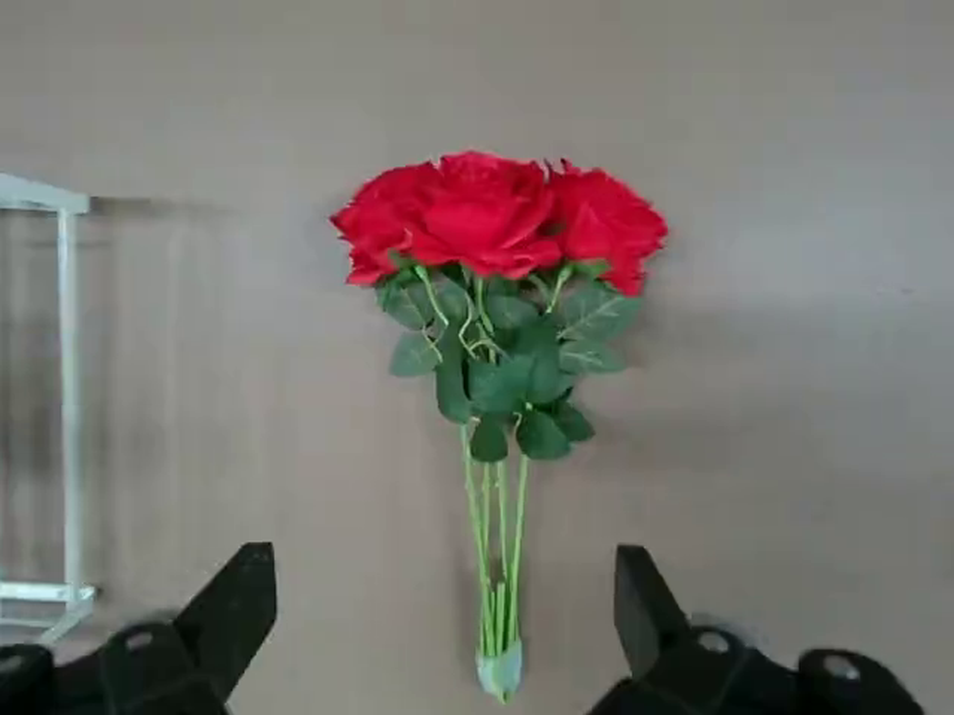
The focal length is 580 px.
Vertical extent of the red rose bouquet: 91 mm
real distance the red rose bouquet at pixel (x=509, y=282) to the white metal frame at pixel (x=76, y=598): 402 mm
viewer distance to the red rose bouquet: 365 mm
